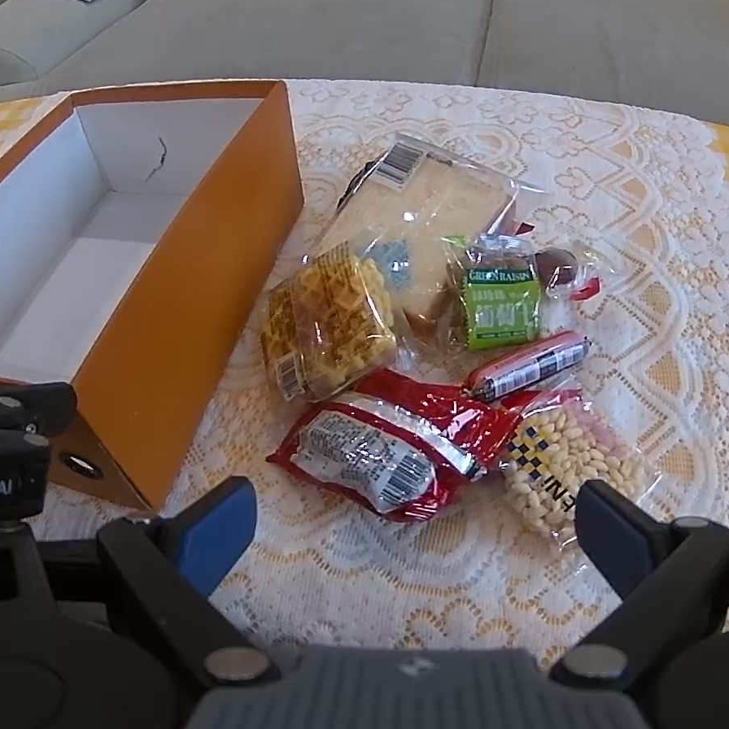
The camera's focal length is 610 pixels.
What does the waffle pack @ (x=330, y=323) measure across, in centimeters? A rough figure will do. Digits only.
9
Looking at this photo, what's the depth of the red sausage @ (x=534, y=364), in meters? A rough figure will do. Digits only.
0.36
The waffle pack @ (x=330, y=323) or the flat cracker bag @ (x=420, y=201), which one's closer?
waffle pack
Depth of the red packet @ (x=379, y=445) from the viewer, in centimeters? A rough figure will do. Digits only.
31
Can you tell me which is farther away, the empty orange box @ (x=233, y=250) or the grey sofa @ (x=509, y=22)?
grey sofa
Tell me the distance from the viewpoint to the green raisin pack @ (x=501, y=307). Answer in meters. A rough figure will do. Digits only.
0.37
